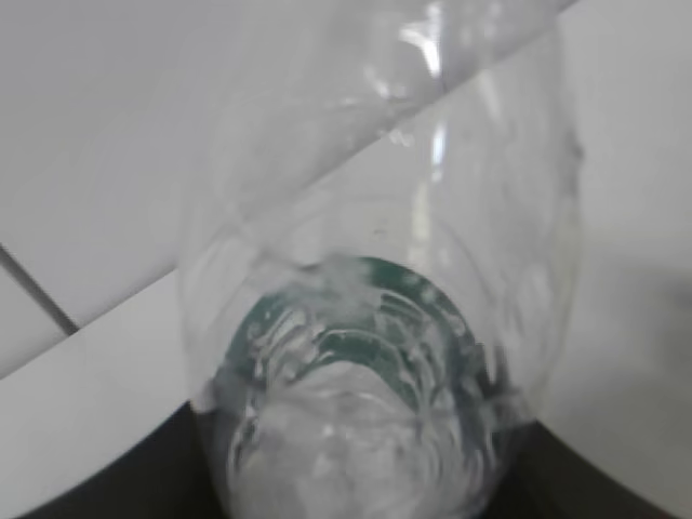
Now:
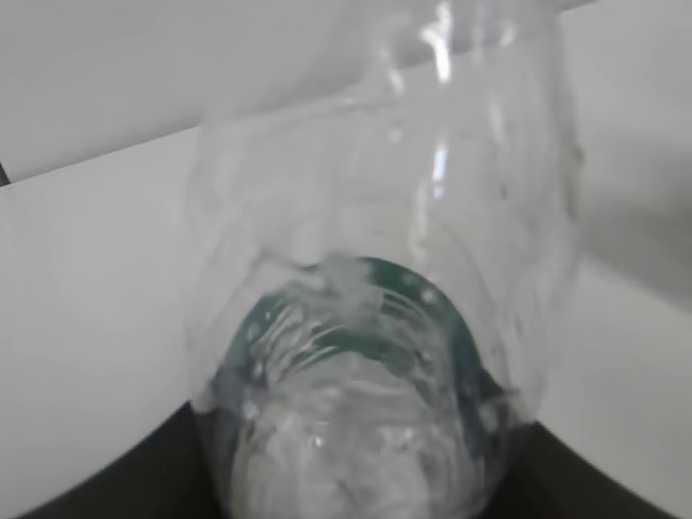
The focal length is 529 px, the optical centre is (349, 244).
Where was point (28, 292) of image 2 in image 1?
hidden
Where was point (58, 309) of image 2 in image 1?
hidden
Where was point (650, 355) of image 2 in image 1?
out of view
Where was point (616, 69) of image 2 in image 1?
[640, 74]
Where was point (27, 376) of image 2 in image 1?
out of view
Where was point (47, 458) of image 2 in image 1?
out of view
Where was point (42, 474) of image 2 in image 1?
out of view
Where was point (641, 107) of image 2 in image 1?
[671, 116]
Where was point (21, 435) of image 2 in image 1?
out of view
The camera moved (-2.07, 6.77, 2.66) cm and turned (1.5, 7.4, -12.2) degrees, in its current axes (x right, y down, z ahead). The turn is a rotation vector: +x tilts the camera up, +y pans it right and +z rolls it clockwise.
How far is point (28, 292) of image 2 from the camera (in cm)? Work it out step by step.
Match in image 1: hidden, so can't triangulate
Depth by eye ≈ 25.5 cm
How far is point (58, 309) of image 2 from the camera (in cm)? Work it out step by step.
Match in image 1: hidden, so can't triangulate
Depth by eye ≈ 24.7 cm
